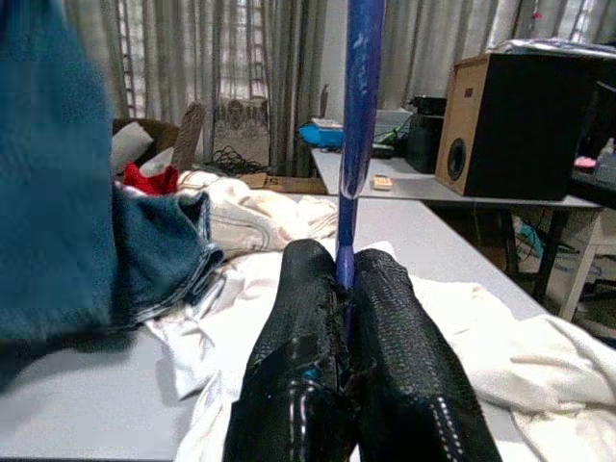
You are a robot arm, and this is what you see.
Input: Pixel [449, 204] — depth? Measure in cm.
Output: 94.3
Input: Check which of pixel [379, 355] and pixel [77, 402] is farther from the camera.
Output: pixel [77, 402]
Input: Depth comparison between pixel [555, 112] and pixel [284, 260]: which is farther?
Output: pixel [555, 112]
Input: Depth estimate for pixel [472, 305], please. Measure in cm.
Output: 40.9
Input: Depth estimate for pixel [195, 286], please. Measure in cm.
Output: 40.0
